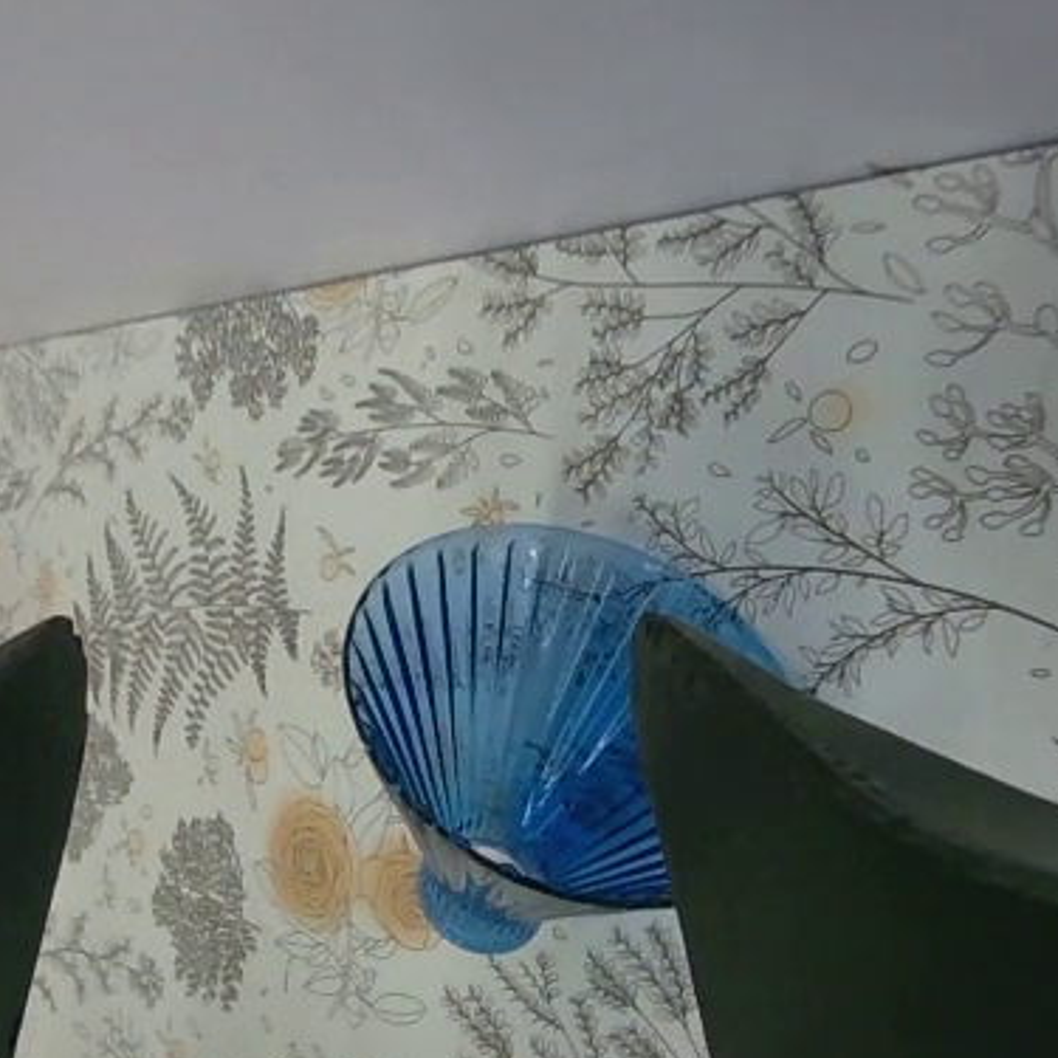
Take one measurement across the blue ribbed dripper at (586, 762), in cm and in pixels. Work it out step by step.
Physical span ≈ 8.1 cm
Endpoints: (519, 527), (628, 909)
Span in the image = √((628 - 519)² + (909 - 527)²) = 397 px
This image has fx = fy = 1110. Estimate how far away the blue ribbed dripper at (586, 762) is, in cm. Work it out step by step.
Distance = focal length · physical span / span in the image = 1110 · 8.1 / 397 = 22.6 cm
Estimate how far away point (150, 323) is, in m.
0.432
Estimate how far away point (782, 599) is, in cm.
23.7
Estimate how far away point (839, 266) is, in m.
0.235
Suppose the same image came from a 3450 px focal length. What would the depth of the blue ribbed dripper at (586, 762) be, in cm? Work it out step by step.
Distance = focal length · physical span / span in the image = 3450 · 8.1 / 397 = 70.4 cm
